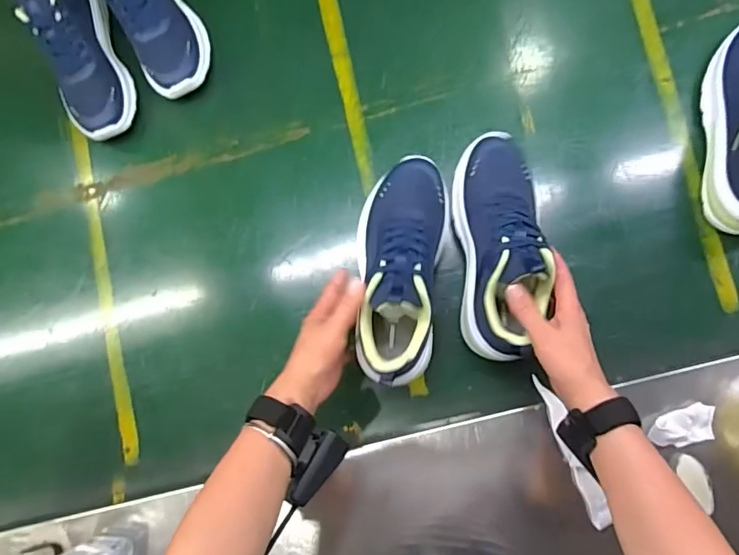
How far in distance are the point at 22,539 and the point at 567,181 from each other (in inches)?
29.58

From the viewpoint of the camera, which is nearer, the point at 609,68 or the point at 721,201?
the point at 721,201

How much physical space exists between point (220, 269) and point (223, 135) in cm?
16.3

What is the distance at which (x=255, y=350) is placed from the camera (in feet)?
1.98

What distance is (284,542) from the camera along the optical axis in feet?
1.70

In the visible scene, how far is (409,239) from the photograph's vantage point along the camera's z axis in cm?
48.8

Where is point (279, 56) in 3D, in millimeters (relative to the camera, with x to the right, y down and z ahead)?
(-109, -266, 631)

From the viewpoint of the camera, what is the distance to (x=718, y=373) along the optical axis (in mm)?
506

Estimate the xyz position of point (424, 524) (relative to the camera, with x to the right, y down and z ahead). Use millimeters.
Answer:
(79, 352, 696)

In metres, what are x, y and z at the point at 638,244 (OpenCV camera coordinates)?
(0.297, -0.035, 0.555)

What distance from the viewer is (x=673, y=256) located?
547 millimetres

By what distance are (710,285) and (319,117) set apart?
0.48 meters

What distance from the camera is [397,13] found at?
627 millimetres

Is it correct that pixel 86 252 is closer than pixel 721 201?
No

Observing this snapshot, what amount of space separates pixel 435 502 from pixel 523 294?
413mm

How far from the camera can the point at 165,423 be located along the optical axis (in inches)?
23.63

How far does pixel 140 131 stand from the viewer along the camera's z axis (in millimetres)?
658

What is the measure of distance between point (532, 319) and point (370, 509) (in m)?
0.45

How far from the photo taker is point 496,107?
1.944 ft

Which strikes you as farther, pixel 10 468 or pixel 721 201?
pixel 10 468

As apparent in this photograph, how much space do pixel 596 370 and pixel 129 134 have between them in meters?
0.60
